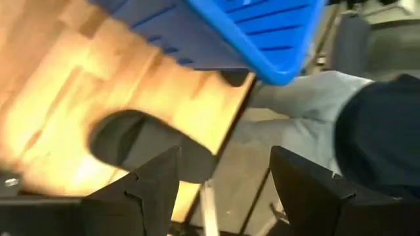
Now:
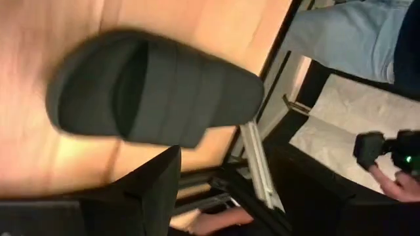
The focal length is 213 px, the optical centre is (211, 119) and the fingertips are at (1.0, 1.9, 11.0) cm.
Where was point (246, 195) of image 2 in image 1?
out of view
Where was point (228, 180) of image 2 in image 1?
[187, 232]
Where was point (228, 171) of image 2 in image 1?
[189, 229]
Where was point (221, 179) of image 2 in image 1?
[182, 231]
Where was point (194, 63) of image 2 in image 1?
[164, 130]
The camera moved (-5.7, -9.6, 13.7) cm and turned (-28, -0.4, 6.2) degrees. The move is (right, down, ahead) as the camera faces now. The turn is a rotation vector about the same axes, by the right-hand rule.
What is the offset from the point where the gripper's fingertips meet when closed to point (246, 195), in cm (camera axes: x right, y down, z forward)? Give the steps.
In image 1: out of view, so can't triangulate
Depth by eye ≈ 32.1 cm
Right of the camera = (x - centre x) · depth / focal length = (246 - 211) · 32.1 / 213 = 5.3 cm
Down from the camera = (y - centre y) · depth / focal length = (195 - 119) · 32.1 / 213 = 11.5 cm
From the fingertips = (right, down, depth) - fingertips = (5.3, 11.5, 32.1) - (1.0, 1.9, 11.0) = (4.3, 9.6, 21.1) cm
Between the fingers? no
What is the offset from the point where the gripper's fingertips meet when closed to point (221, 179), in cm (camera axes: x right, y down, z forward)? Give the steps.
In image 1: (182, 231)
Lens distortion: small
With the camera's turn undone = (182, 231) rotated by (28, 0.4, -6.2) degrees = (192, 120)
Disparity in y = 120 - 179 = -59 px
Pixels from centre = 120 - 119 = 1 px
Depth = (focal length · move down - pixels from centre · move ahead) / disparity = (213 · (-9.6) - 1 · 13.7) / (-59) = (-2044.8 - 13.7) / (-59) = -2058.5 / (-59) = 34.9 cm
Right of the camera = (x - centre x) · depth / focal length = (221 - 211) · 34.9 / 213 = 1.6 cm
Down from the camera = (y - centre y) · depth / focal length = (179 - 119) · 34.9 / 213 = 9.8 cm
From the fingertips = (right, down, depth) - fingertips = (1.6, 9.8, 34.9) - (1.0, 1.9, 11.0) = (0.6, 7.9, 23.9) cm
Between the fingers? no
